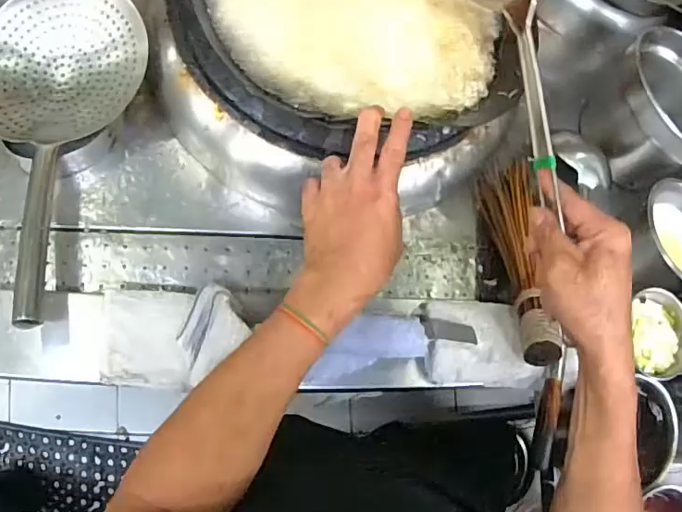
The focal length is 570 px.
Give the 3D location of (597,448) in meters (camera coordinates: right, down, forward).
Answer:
(0.193, 0.146, 0.384)

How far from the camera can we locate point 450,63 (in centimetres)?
62.6

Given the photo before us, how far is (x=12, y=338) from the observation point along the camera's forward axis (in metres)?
0.548

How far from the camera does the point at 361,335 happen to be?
601 millimetres

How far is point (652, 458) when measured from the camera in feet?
2.218

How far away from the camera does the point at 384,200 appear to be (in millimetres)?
483

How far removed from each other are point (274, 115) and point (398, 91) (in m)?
0.145

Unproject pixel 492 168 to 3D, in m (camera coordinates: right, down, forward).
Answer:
(0.214, -0.126, 0.791)

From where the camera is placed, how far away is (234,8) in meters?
0.591

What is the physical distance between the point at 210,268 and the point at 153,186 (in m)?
0.128

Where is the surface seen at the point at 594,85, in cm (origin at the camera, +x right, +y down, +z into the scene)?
(48.5, -33.4, 99.2)

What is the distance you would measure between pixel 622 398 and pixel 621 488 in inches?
3.11

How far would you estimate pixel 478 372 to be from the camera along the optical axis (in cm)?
63.5

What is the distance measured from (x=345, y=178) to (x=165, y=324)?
0.248 metres

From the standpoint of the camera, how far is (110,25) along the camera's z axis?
0.646m

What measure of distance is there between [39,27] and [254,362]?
535mm

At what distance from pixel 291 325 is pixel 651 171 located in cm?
64.0

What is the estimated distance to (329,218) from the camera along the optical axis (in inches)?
19.06
